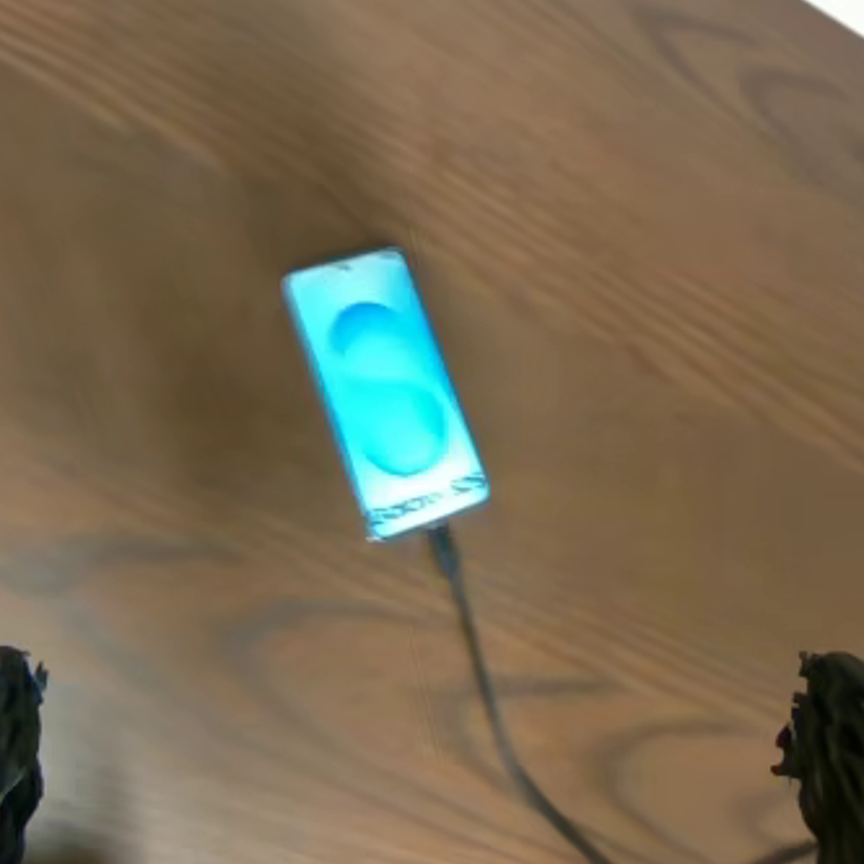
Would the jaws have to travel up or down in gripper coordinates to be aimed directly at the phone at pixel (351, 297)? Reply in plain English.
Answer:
In the gripper frame, pointing straight at the phone at pixel (351, 297) requires the gripper to move down.
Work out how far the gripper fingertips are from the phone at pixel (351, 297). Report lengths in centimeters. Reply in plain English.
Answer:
The distance separating the phone from the fingertips is 36.2 centimeters.
